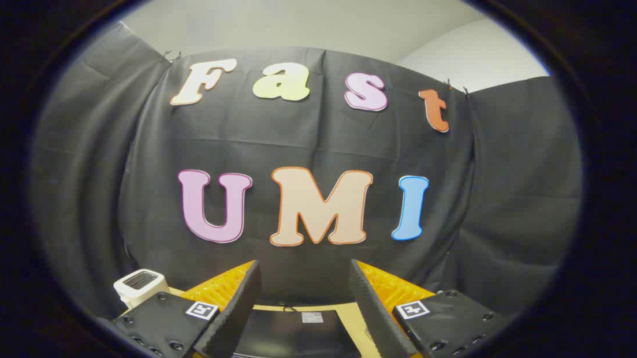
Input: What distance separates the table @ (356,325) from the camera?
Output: 47 cm
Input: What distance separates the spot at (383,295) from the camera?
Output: 8 cm
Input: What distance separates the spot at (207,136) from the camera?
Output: 59 cm
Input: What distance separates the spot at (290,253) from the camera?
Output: 62 cm
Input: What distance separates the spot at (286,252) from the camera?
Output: 62 cm
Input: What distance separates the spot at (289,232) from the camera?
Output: 62 cm
